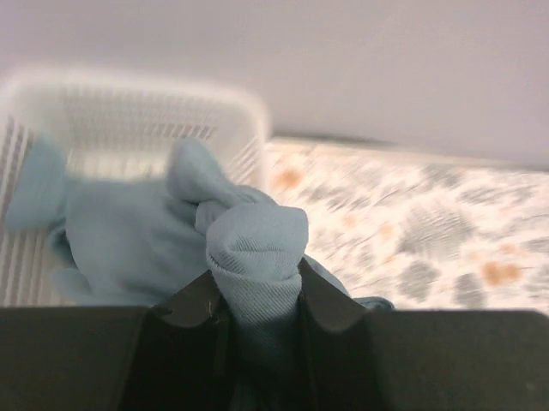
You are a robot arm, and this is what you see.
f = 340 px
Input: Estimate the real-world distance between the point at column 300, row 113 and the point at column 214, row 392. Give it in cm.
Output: 42.4
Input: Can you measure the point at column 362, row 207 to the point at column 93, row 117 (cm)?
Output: 37.7
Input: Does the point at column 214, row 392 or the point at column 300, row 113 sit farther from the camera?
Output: point at column 300, row 113
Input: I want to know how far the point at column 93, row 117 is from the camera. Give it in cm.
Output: 37.0
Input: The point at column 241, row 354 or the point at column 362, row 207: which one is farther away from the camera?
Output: point at column 362, row 207
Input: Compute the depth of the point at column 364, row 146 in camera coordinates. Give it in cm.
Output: 54.5
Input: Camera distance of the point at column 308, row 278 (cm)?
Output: 9.8
